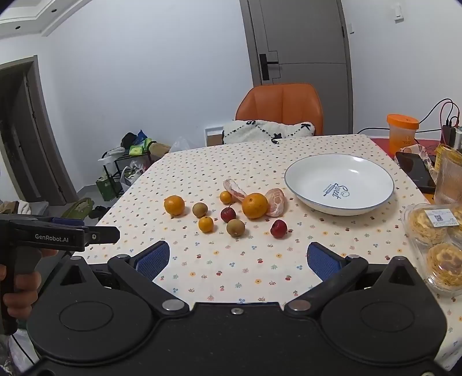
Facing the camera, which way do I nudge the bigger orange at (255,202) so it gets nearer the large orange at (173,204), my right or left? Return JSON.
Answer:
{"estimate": "right"}
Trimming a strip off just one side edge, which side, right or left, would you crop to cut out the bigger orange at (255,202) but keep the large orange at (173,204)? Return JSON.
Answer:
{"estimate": "right"}
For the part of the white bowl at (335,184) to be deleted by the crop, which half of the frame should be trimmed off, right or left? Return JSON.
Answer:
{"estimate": "right"}
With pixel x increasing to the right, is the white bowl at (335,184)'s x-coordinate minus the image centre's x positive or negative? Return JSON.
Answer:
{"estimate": "positive"}
